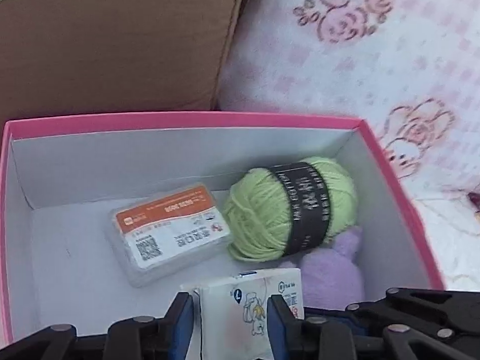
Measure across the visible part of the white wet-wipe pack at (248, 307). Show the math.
Real size ≈ 3.8 cm
Opposite edges: (245, 274), (253, 359)
Size in the image = sqrt((253 - 245)^2 + (359 - 274)^2) = 85 px
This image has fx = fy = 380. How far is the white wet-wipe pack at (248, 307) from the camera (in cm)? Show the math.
Depth = focal length * real size / size in the image = 380 * 3.8 / 85 = 17.0 cm
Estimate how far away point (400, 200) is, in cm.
28.6
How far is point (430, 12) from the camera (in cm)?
24.4
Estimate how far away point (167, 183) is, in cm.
31.3
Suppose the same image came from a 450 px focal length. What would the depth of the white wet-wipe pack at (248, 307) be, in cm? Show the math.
Depth = focal length * real size / size in the image = 450 * 3.8 / 85 = 20.1 cm
